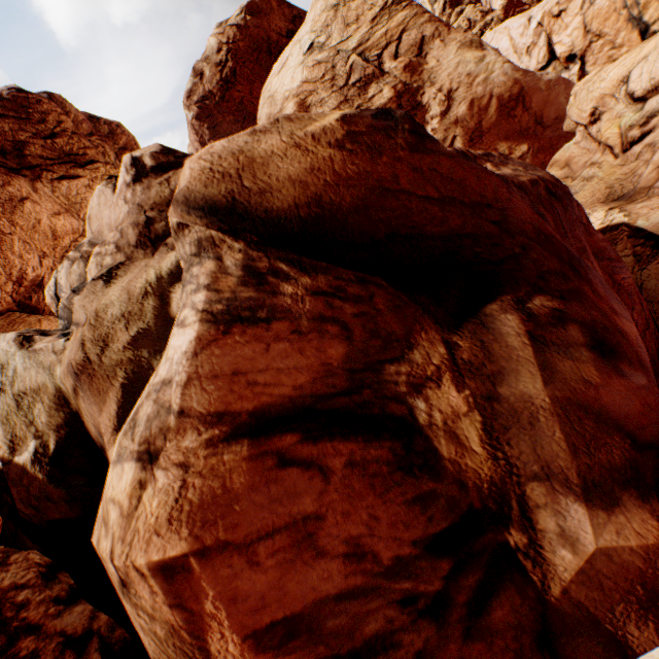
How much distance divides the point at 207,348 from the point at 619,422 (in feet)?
17.3

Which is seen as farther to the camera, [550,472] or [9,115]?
[9,115]

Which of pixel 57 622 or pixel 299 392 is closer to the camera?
pixel 299 392

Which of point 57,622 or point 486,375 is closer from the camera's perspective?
point 486,375

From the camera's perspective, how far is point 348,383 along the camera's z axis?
178 inches

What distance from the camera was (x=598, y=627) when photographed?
370cm

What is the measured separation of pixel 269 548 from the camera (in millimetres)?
3131

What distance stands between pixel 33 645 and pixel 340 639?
5.44m

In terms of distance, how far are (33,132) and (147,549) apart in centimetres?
3168

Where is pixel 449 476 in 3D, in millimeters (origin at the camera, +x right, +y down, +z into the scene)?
(1546, 1891, 4246)

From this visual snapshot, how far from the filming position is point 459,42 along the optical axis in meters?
26.9

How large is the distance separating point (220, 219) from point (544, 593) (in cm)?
630

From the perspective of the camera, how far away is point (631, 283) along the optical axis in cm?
1027

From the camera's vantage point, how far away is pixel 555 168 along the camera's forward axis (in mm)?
21891

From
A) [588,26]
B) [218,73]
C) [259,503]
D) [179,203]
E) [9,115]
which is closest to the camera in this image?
[259,503]

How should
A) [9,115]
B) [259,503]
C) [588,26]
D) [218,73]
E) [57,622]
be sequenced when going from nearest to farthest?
[259,503]
[57,622]
[9,115]
[588,26]
[218,73]

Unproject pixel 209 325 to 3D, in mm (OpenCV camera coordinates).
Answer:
(-1556, -47, 4273)

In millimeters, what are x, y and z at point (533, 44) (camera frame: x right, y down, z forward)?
(27371, -38127, 44125)

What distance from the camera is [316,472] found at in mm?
3770

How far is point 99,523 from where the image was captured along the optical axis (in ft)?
11.5

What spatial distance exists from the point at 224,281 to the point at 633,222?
1681 centimetres

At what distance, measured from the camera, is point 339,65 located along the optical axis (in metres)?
27.9

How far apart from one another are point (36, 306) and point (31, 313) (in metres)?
0.65
